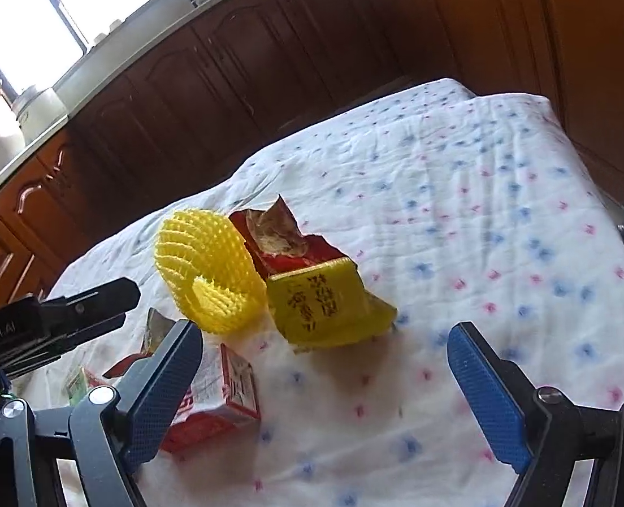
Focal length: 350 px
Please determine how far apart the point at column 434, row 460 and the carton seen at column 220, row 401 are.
Approximately 0.120 m
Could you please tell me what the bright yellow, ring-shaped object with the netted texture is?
It is a foam net sleeve, like those used to protect fruit.
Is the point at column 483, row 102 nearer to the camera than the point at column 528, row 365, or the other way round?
The point at column 528, row 365
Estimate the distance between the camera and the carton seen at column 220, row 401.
Approximately 0.184 m
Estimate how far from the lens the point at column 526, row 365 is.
Approximately 0.140 m
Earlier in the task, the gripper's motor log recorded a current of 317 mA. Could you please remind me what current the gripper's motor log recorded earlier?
317 mA
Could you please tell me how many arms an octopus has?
Eight arms
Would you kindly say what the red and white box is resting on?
The white spotted cloth
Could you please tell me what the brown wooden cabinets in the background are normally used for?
Storing household items
